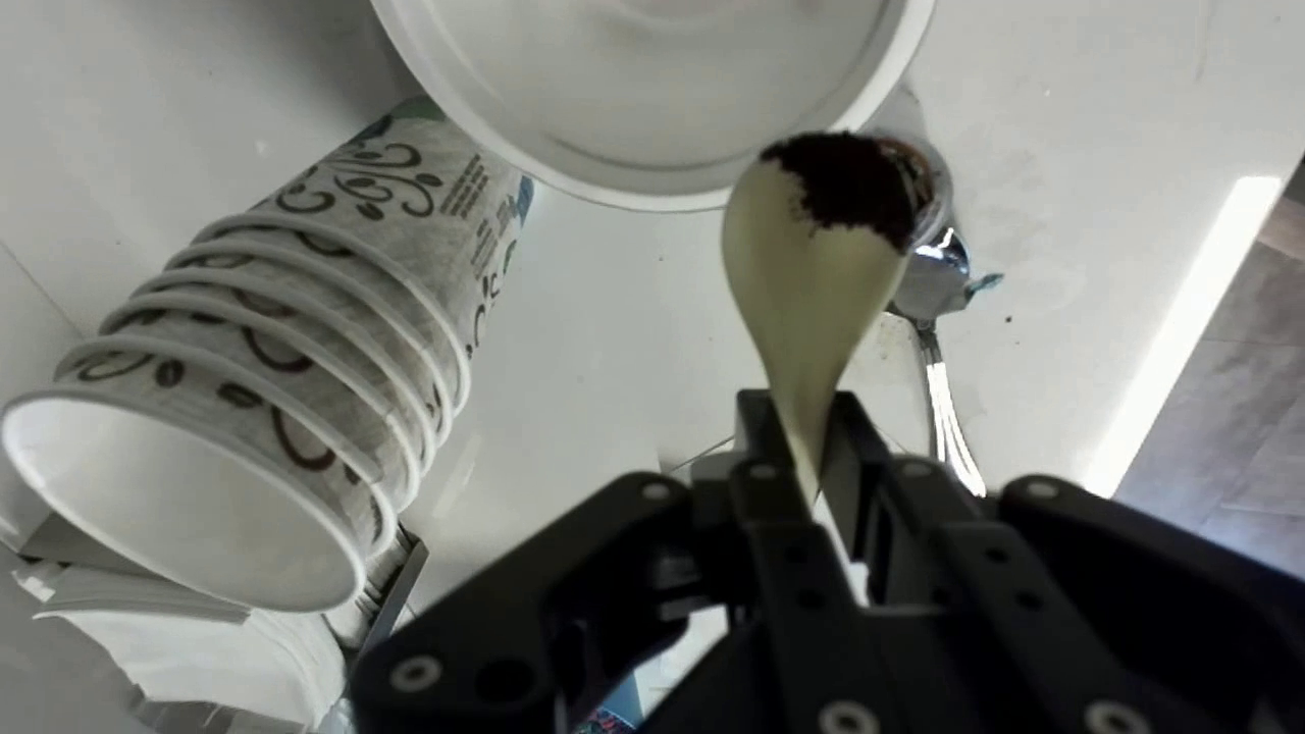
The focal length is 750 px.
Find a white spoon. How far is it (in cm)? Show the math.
Pixel: (822, 207)
Edges: (727, 275), (866, 330)
Size in pixels = √((866 - 727)² + (330 - 275)²) = 149 px
Real size ≈ 3.1 cm
Depth = focal length × real size / size in pixels = 750 × 3.1 / 149 = 15.6 cm
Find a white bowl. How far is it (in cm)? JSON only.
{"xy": [627, 95], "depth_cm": 24.6}
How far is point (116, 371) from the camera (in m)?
0.160
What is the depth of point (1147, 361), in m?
0.306
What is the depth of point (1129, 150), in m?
0.249
